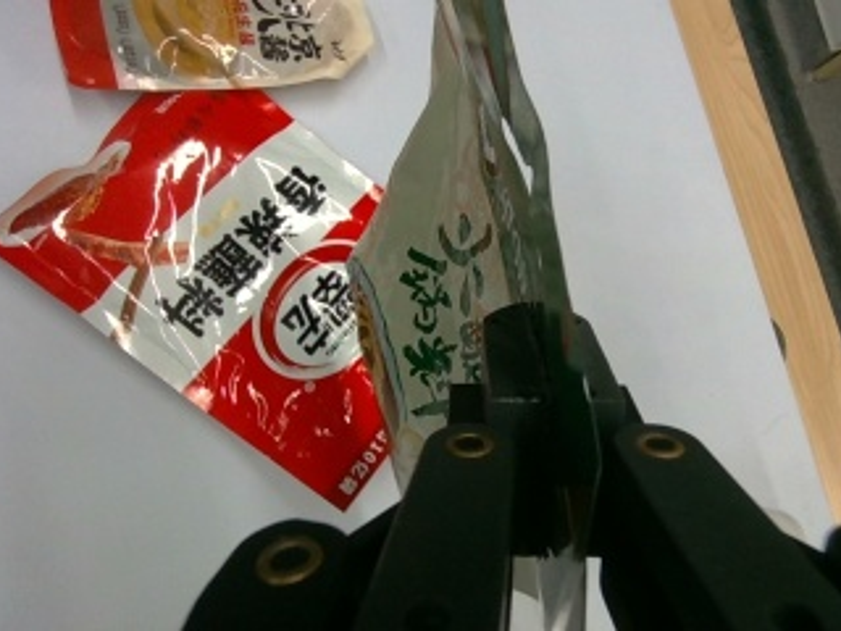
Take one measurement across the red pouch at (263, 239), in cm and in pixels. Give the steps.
Actual span ≈ 15.4 cm
Opposite edges: (160, 378), (330, 151)
Span in the image = √((330 − 160)² + (378 − 151)²) = 284 px
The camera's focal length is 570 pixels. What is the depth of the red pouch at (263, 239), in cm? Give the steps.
Depth = focal length × actual span / span in the image = 570 × 15.4 / 284 = 30.9 cm
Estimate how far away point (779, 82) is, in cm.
134.1
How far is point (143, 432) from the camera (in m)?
0.28
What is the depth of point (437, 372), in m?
0.17
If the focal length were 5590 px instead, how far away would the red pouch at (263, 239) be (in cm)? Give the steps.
Depth = focal length × actual span / span in the image = 5590 × 15.4 / 284 = 303.1 cm
